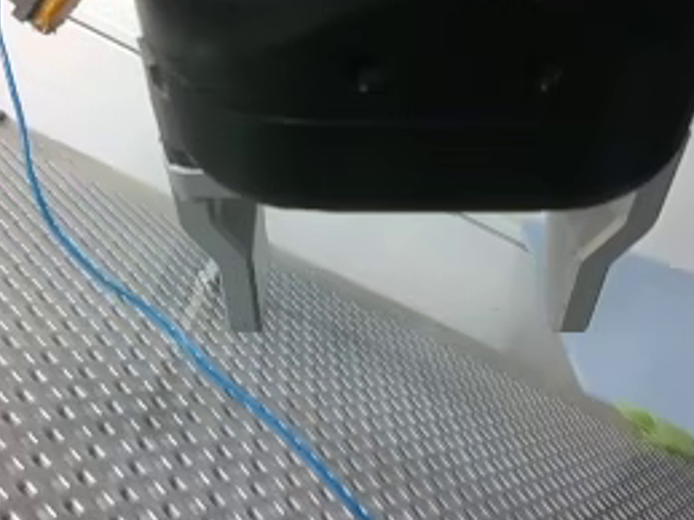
Which object has the greater depth, the table seen at <38, 459> or the spot at pixel <336, 381>? Return JSON. Answer: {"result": "spot at pixel <336, 381>"}
Give me the range from the camera to the spot at pixel <1, 132>. Answer in centimetres. Return JSON. Answer: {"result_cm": 67.9}
Please determine how far apart the spot at pixel <622, 443> and the table seen at <38, 459> are. Answer in centimetres. Return JSON. Answer: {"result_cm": 56.2}
What is the distance between the camera and the spot at pixel <622, 443> in centimetres? Return JSON. Answer: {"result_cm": 75.2}
